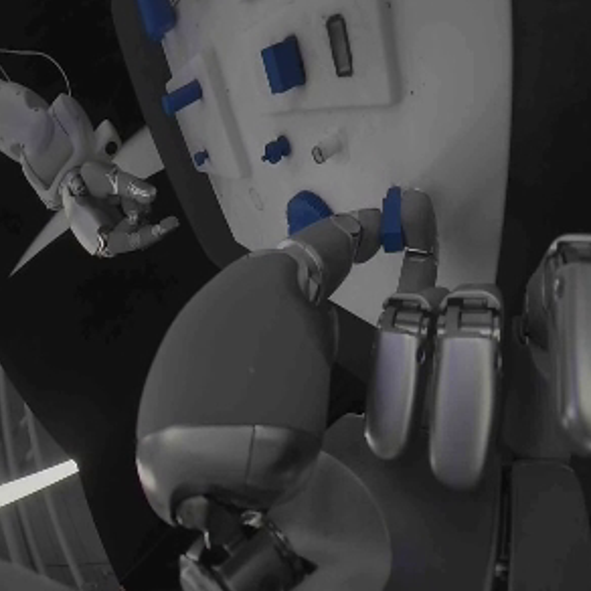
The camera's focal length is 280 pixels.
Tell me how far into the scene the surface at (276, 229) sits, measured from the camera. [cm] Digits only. 30.5
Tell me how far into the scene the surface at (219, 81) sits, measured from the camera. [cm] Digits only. 22.0
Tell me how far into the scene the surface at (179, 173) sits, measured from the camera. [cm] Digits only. 54.3
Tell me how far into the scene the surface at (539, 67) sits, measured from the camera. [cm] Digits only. 5.7
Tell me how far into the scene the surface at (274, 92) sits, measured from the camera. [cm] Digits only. 13.8
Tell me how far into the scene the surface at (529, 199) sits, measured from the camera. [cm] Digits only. 8.7
